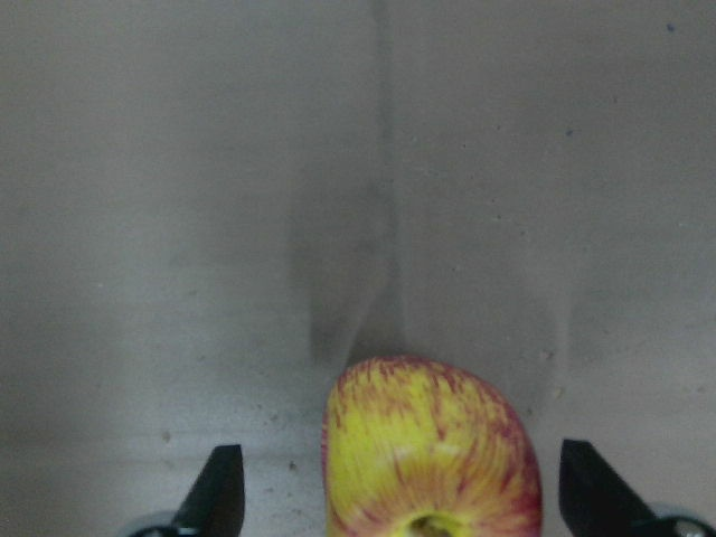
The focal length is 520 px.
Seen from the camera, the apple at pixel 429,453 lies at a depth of 121mm.
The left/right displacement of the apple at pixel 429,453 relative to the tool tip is 4mm right.
